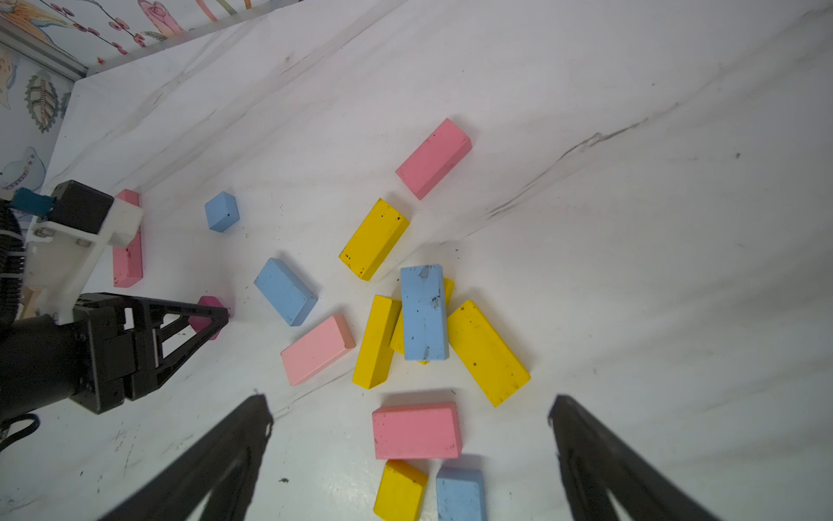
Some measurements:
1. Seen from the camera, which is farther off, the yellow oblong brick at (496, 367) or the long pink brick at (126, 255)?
The long pink brick, I'd say.
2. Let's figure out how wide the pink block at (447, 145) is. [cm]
Maybe 3.2 centimetres.
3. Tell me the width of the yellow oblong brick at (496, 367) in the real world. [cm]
3.0 centimetres wide.
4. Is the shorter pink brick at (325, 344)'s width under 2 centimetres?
no
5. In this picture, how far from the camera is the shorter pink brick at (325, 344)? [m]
About 0.240 metres.
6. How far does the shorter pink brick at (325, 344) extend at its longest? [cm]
Estimated 6.4 centimetres.
